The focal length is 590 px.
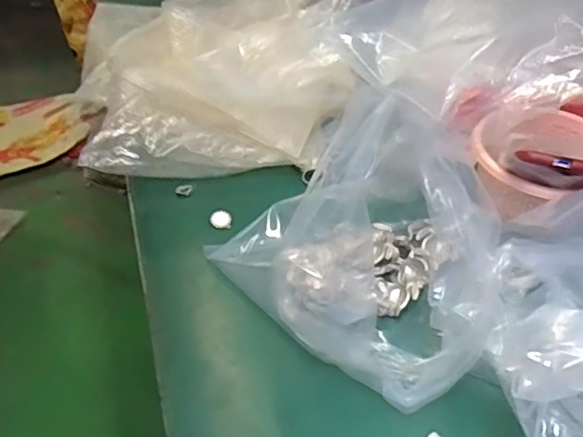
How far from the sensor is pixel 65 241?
1.49m

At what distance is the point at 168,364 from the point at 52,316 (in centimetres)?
93.9

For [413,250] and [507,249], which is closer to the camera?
[507,249]

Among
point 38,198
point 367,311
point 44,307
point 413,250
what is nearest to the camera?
point 367,311

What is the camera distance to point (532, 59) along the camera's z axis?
58.3 cm

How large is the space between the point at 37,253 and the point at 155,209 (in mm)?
958

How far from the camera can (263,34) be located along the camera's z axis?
0.85 meters

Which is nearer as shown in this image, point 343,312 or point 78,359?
point 343,312

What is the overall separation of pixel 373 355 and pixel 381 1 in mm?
447

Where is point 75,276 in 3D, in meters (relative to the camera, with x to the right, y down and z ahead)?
(-0.511, 0.138, 1.395)

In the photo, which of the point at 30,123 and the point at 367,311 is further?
the point at 30,123

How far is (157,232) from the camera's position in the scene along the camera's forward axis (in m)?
0.61

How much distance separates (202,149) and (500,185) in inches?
12.51

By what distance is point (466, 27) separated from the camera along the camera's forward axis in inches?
24.54

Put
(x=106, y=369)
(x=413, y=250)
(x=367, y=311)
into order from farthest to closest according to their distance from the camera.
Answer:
(x=106, y=369) → (x=413, y=250) → (x=367, y=311)

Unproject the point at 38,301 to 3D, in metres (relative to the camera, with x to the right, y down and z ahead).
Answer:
(-0.582, 0.190, 1.359)

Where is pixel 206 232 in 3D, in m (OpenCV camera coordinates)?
(-0.090, 0.014, 0.618)

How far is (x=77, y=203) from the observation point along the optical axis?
1.61 meters

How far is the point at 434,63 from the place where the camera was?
2.011 feet

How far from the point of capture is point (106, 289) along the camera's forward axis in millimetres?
1356

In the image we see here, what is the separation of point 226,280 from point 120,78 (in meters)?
0.33

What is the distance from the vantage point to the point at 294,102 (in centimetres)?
70.7

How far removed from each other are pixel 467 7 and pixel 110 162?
42.1cm
